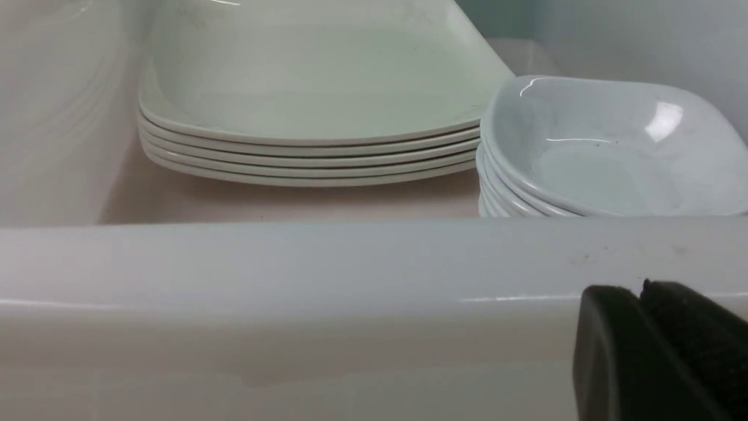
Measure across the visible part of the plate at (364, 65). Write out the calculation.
Real span ≈ 22.3 cm
Opposite edges: (144, 67), (503, 64)
Span in the image = √((503 - 144)² + (67 - 64)²) = 359 px
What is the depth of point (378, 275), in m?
0.130
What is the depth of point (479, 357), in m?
0.131
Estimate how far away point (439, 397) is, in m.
0.137
